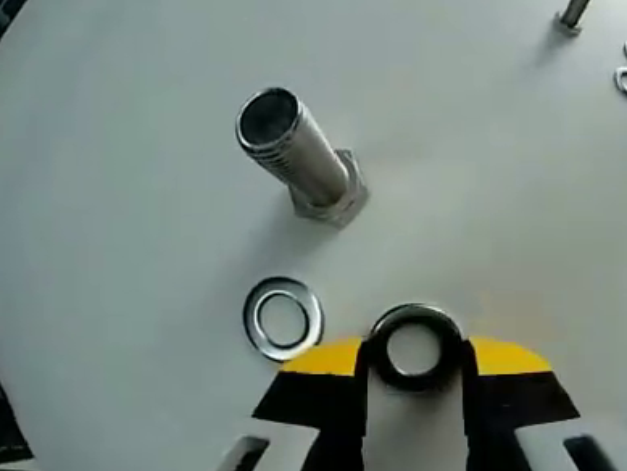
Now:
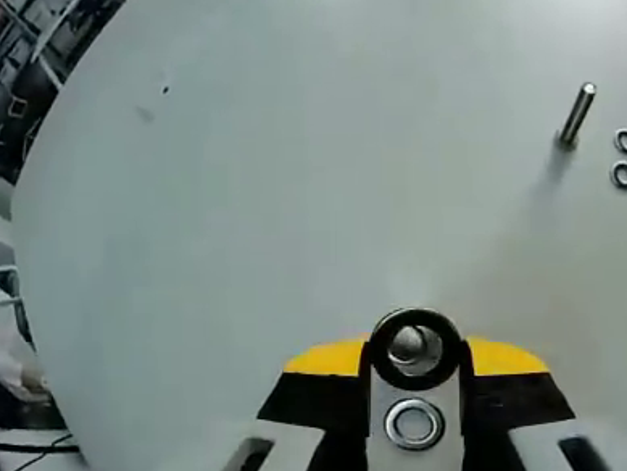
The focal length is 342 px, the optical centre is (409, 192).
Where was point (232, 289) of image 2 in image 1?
[146, 111]
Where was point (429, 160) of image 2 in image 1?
[403, 4]
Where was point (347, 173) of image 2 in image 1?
[308, 3]
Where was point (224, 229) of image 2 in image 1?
[163, 51]
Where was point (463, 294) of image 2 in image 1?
[400, 149]
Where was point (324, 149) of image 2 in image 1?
out of view
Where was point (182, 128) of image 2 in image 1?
out of view
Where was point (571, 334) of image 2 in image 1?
[534, 245]
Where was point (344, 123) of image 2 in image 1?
out of view
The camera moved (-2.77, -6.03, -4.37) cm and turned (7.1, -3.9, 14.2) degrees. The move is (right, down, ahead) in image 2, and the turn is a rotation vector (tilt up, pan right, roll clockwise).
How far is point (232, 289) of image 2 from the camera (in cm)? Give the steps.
In image 1: (146, 111)
Lens distortion: too large to triangulate
Depth ≈ 21.9 cm
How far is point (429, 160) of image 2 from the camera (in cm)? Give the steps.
In image 1: (403, 4)
Lens distortion: too large to triangulate
Depth ≈ 22.9 cm
